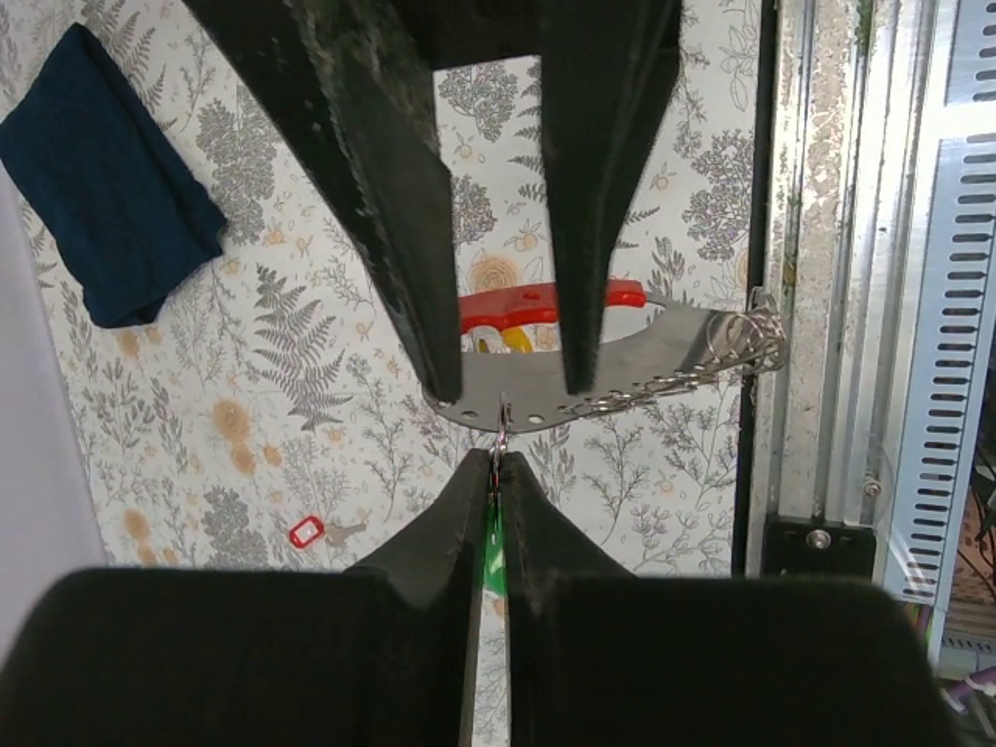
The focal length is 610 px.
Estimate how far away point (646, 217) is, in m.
0.411
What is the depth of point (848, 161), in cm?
36.3
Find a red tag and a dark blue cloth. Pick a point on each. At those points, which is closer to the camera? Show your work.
Red tag: at (308, 529), depth: about 59.4 cm
Dark blue cloth: at (129, 217), depth: about 53.8 cm
Compare the depths: 53.8 < 59.4
Closer to the camera: dark blue cloth
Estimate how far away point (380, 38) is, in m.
0.104
